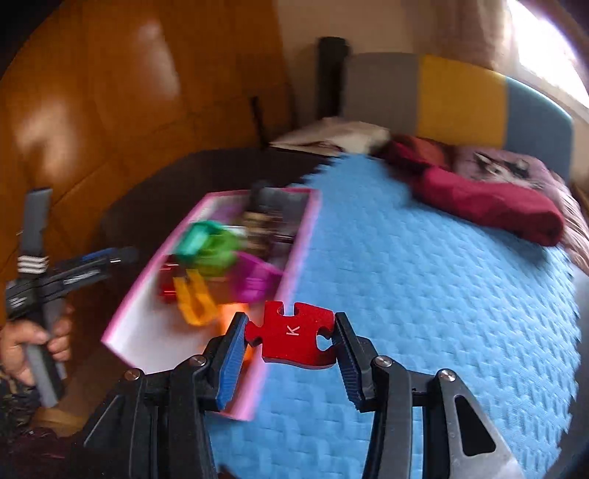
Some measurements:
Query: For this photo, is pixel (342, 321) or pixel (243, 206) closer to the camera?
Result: Pixel (342, 321)
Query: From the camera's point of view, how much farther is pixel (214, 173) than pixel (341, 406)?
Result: 42.4 centimeters
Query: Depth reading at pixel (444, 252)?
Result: 23.8 centimeters
